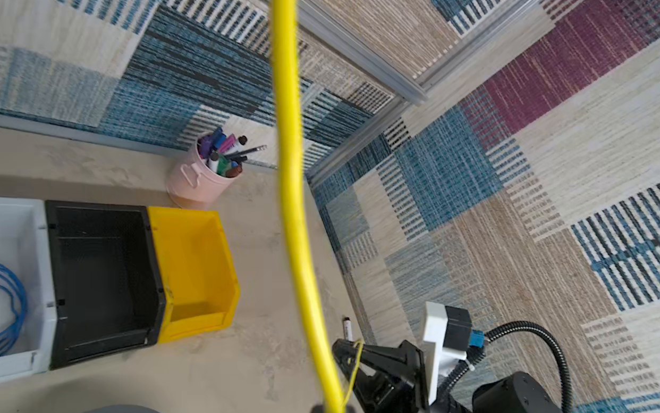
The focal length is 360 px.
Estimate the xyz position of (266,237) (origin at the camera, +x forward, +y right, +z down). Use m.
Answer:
(0.799, -0.142, 0.067)

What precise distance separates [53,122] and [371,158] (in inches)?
26.47

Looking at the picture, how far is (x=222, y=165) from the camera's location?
2.123 ft

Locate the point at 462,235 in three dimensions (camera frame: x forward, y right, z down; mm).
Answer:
(797, 299, 63)

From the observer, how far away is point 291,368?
677 mm

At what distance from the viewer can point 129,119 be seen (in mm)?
656

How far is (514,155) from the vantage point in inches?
28.99

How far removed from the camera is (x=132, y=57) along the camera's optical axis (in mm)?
564

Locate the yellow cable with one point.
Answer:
(287, 79)

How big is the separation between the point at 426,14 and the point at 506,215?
407 mm

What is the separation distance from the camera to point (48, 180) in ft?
1.749

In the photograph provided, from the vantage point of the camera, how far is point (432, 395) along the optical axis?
0.354 meters

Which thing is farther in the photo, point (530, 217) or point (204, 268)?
point (530, 217)

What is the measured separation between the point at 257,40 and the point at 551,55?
1.859 feet

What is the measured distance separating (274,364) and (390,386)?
34.4cm

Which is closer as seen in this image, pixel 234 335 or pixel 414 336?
pixel 234 335

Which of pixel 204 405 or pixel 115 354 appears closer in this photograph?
pixel 115 354

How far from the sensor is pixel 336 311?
847 mm
